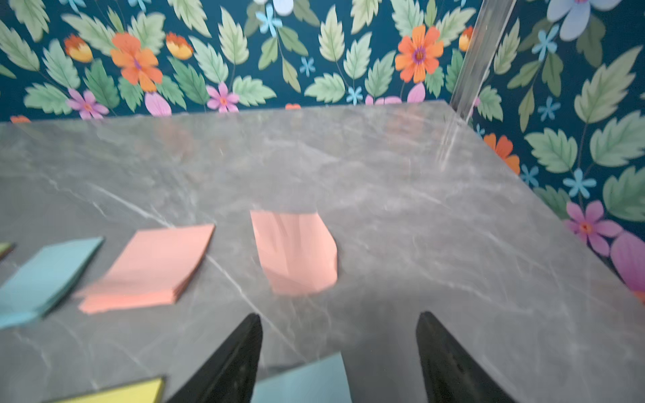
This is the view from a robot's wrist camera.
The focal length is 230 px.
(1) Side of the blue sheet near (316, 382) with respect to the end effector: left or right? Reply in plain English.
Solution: To reach the blue sheet near (316, 382), the hand has to go left.
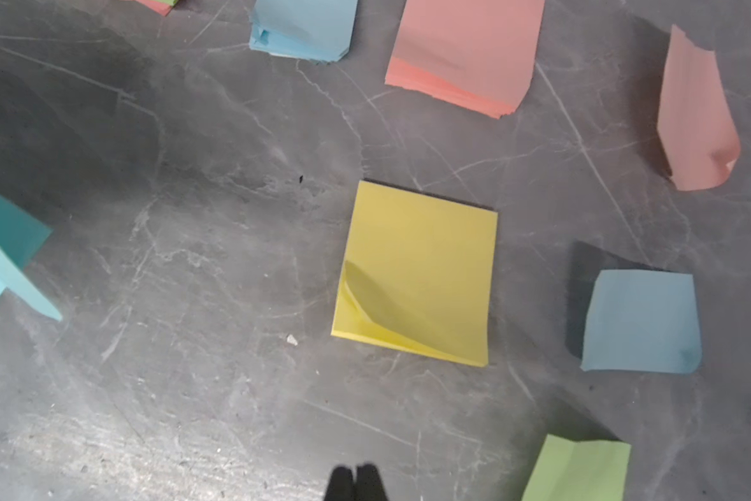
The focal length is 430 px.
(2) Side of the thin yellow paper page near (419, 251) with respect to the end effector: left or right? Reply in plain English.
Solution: To reach the thin yellow paper page near (419, 251), the hand has to go right.
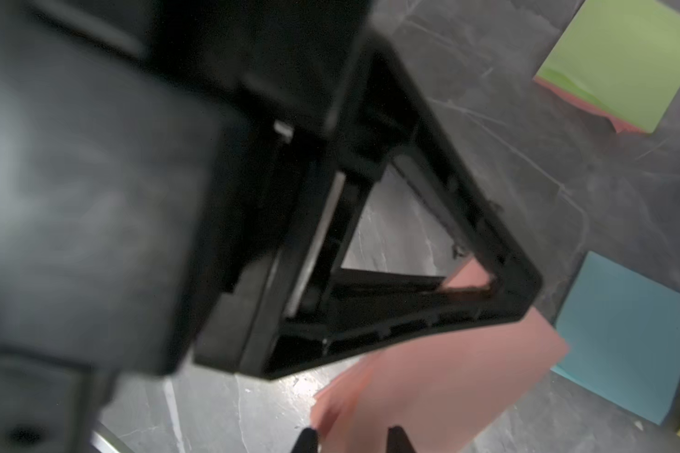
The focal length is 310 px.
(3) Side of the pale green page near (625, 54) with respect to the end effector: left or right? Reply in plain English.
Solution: To reach the pale green page near (625, 54), the hand has to go right.
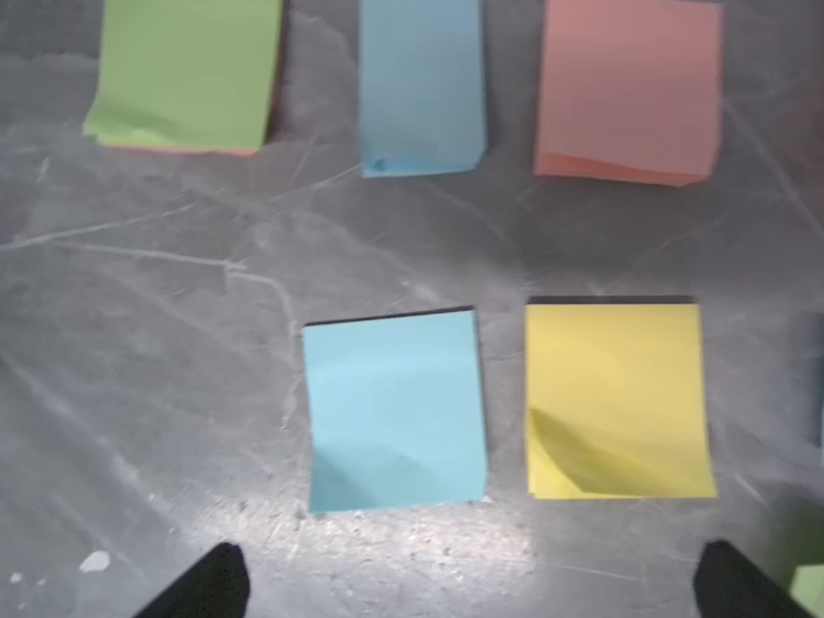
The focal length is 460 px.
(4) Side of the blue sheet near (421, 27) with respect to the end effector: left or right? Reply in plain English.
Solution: To reach the blue sheet near (421, 27), the hand has to go left.
